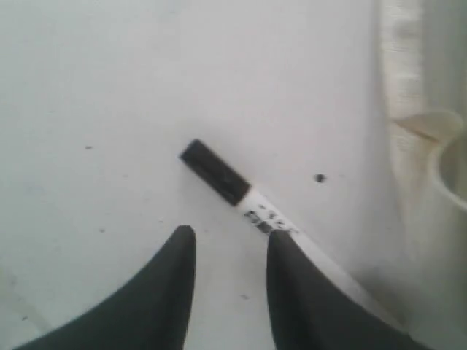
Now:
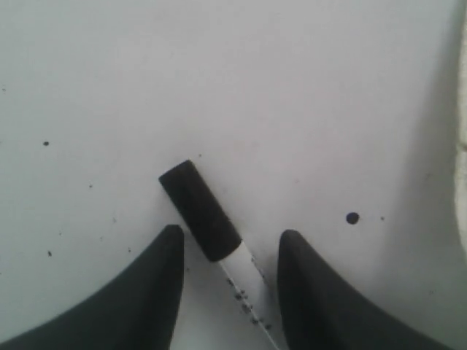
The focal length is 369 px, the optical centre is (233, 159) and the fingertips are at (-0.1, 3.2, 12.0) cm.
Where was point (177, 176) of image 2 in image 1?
[191, 152]
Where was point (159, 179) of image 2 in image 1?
[178, 156]
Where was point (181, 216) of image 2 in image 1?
[201, 180]
